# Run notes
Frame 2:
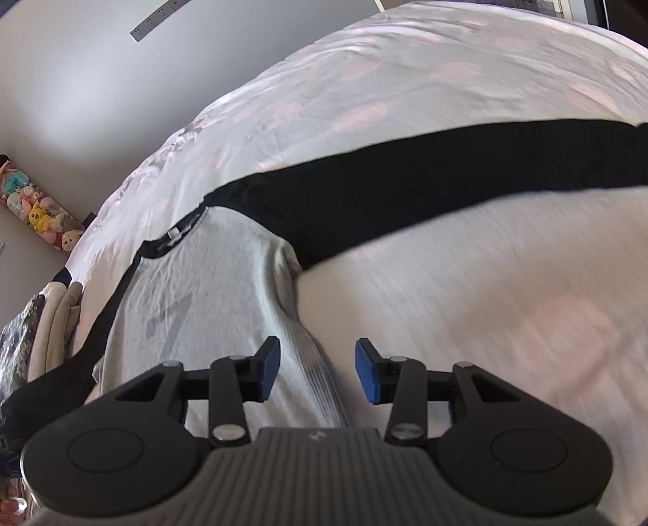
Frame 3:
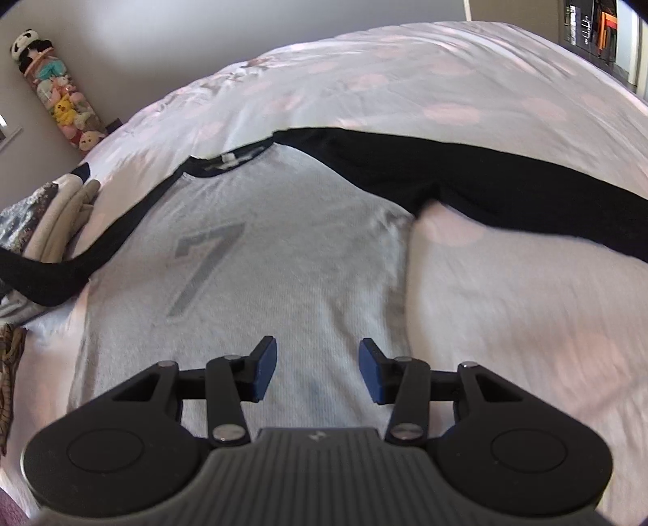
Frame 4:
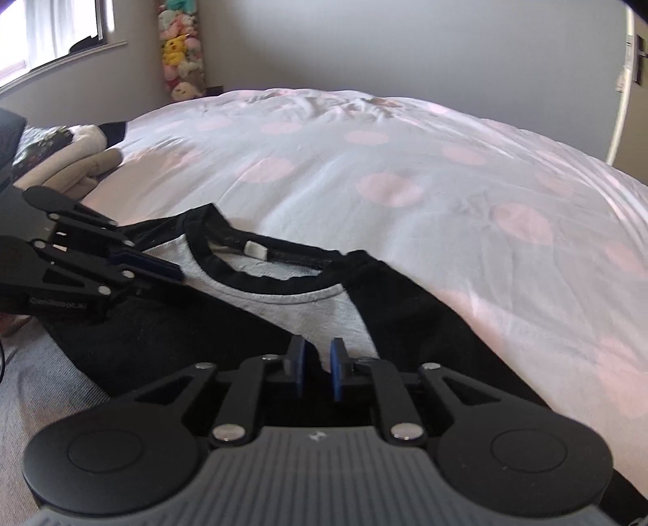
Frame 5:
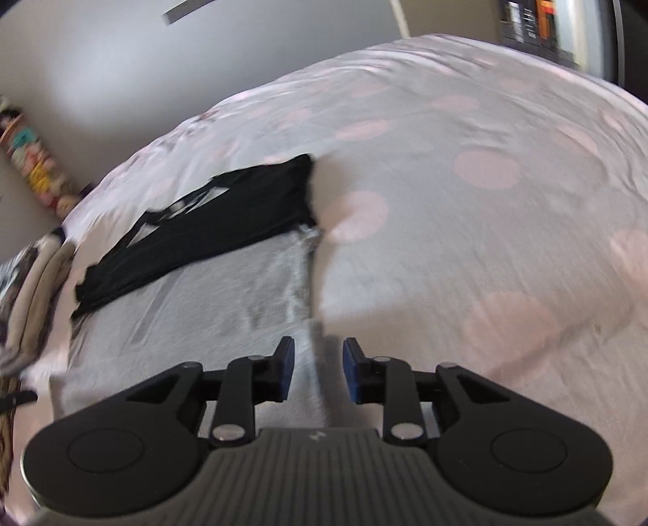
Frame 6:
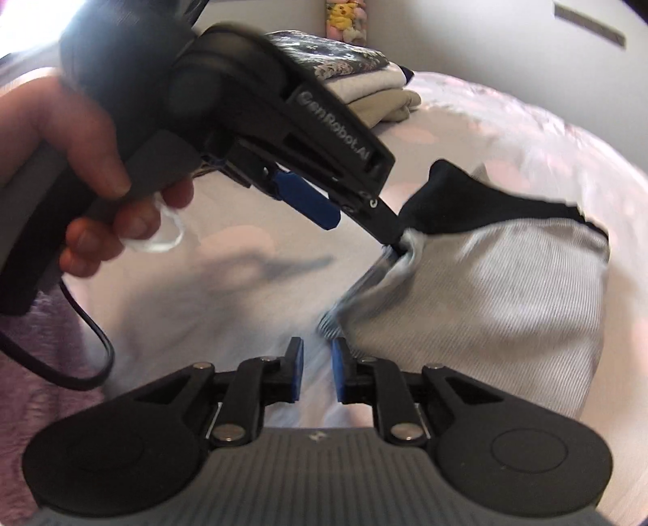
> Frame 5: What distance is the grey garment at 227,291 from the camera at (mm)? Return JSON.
{"estimate_mm": 285}
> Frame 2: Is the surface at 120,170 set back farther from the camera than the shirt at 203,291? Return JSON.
{"estimate": true}
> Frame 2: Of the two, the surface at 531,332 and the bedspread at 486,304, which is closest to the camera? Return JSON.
{"estimate": "surface at 531,332"}
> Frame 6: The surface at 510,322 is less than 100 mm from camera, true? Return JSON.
{"estimate": false}
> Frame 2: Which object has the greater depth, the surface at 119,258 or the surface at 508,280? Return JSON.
{"estimate": "surface at 119,258"}
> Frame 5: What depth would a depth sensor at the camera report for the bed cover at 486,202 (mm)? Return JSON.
{"estimate_mm": 241}
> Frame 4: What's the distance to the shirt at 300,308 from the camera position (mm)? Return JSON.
{"estimate_mm": 192}
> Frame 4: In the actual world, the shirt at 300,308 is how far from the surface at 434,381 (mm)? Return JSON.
{"estimate_mm": 122}
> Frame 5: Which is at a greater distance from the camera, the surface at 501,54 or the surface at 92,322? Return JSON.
{"estimate": "surface at 501,54"}
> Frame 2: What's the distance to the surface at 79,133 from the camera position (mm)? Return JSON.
{"estimate_mm": 1305}
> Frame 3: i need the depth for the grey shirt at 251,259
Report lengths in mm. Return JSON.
{"estimate_mm": 269}
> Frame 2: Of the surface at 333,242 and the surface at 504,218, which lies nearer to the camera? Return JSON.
{"estimate": "surface at 504,218"}
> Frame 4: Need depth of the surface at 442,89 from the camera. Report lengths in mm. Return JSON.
{"estimate_mm": 1195}
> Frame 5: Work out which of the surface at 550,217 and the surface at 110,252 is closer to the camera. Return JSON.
{"estimate": "surface at 550,217"}
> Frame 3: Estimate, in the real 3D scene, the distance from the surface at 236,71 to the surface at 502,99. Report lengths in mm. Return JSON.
{"estimate_mm": 755}
